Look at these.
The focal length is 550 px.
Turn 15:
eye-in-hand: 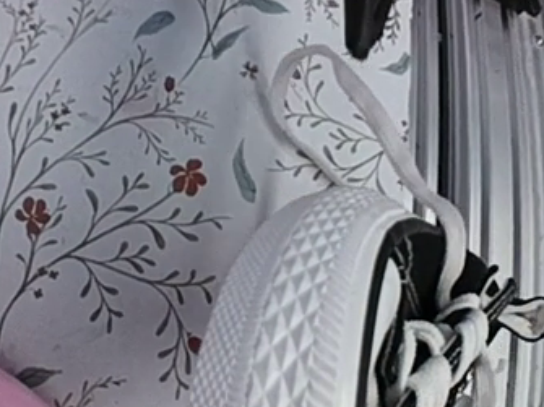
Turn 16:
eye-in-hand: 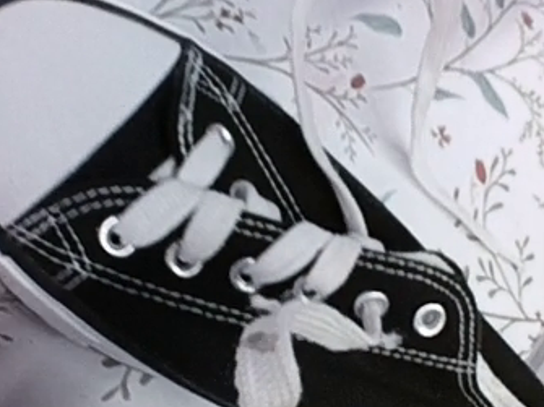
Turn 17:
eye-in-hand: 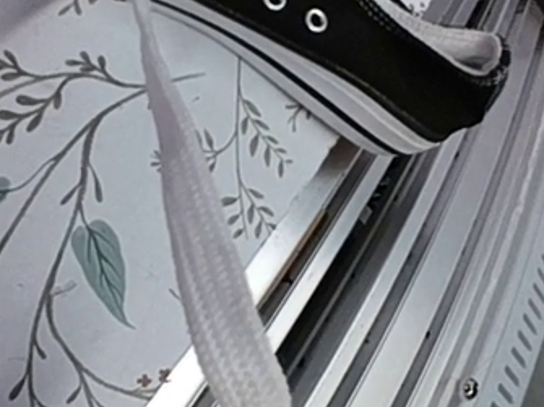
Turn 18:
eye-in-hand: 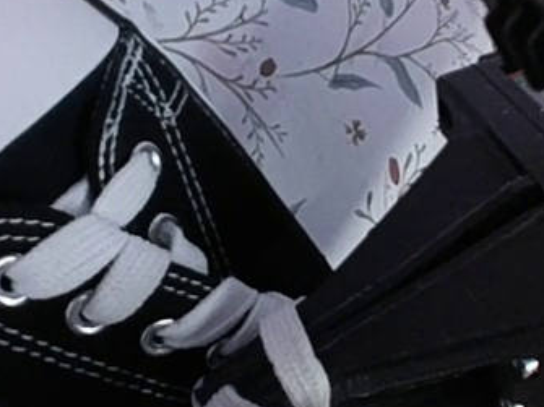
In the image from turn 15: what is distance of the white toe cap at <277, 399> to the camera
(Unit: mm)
71 millimetres, roughly.
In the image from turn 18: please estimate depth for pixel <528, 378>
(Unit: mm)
Pixel <528, 378> sits about 93 millimetres away.
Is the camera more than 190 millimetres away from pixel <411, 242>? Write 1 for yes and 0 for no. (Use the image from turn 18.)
0
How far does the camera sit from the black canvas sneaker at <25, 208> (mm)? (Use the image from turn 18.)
Somewhere near 85 millimetres.
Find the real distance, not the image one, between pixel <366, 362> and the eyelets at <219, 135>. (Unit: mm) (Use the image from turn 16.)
Around 71 millimetres, point to point.
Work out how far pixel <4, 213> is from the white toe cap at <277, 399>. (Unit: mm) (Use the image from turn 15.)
Around 188 millimetres, point to point.
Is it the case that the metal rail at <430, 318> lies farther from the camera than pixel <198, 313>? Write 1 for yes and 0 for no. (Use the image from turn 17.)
1
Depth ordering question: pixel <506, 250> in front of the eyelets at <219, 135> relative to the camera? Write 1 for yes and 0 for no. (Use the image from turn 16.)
0
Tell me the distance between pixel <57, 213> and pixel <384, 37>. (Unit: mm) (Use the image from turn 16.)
They're about 162 millimetres apart.
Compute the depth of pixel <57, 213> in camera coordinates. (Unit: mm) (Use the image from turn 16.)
Pixel <57, 213> sits about 117 millimetres away.
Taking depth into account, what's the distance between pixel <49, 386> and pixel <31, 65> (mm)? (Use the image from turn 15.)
That's roughly 145 millimetres.
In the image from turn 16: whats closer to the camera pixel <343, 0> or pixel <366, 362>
Pixel <366, 362> is the nearer one.
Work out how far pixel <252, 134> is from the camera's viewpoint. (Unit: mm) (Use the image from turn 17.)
Approximately 201 millimetres.
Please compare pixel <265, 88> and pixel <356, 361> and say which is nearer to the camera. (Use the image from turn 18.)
Pixel <356, 361>.
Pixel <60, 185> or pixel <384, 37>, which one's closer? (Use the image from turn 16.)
Pixel <60, 185> is in front.
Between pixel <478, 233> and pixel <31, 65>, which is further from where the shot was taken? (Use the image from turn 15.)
Pixel <478, 233> is farther.
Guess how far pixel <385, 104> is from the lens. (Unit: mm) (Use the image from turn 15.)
316 millimetres, roughly.
